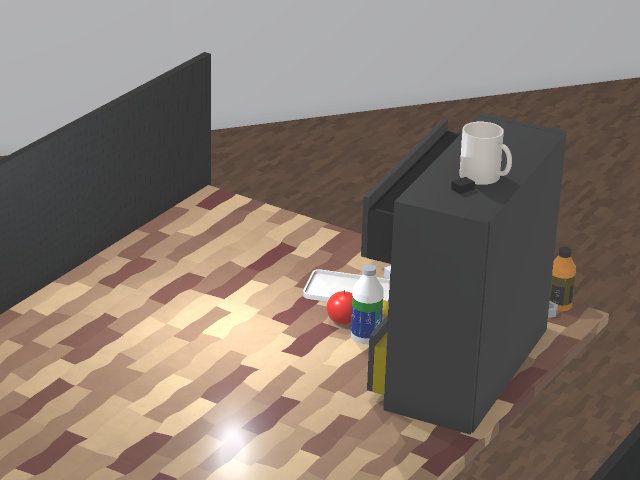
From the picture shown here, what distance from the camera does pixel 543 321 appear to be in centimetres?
407.0

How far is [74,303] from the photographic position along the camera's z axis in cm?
416.1

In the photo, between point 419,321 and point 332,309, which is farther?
point 332,309

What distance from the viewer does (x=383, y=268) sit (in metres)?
4.35

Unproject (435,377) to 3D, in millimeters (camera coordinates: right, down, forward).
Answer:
(237, 282, 3713)

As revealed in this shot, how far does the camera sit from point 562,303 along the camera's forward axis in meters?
4.18

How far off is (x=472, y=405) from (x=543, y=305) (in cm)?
42.8

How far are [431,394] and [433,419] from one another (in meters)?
0.06

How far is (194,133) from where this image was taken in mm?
4589

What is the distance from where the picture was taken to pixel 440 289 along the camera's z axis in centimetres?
361.5

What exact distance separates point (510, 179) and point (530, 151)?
145 mm

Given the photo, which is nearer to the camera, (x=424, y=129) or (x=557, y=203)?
(x=557, y=203)

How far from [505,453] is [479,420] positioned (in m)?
1.59

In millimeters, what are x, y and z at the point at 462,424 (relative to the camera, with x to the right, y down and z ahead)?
(294, 381, 3734)

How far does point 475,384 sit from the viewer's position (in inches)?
145.17

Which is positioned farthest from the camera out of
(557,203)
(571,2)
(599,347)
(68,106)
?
(571,2)

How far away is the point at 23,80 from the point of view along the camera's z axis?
6.87m
